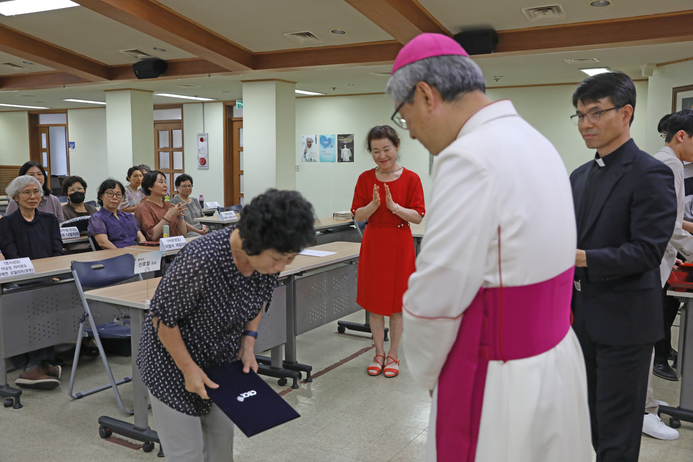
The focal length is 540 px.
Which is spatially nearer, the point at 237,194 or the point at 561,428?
the point at 561,428

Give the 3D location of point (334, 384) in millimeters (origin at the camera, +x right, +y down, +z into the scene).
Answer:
(-83, 1074, 3770)

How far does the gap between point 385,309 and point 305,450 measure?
1191 mm

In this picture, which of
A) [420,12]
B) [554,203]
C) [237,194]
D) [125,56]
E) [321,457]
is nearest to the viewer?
[554,203]

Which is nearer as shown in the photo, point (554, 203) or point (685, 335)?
point (554, 203)

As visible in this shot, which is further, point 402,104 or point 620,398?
point 620,398

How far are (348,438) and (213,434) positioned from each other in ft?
4.33

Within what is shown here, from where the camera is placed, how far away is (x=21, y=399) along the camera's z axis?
3480mm

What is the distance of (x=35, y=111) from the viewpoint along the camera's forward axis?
15.6m

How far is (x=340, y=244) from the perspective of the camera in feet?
15.8

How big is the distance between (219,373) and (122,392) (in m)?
2.31

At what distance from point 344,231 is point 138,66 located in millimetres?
4504

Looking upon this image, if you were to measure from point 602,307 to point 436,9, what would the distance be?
4.63 m

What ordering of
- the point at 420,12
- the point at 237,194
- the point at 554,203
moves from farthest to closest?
the point at 237,194, the point at 420,12, the point at 554,203

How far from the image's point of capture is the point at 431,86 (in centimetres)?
113

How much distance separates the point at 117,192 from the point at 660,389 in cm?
462

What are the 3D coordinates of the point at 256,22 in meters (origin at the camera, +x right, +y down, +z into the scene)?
(-1.10, -2.54, 6.56)

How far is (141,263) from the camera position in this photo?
3234mm

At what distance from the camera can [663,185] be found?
1.84 meters

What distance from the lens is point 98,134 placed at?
48.7 feet

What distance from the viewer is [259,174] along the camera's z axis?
30.9 feet

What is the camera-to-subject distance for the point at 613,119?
1891 mm

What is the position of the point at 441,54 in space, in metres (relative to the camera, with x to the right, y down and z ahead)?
(0.20, -0.37, 1.13)
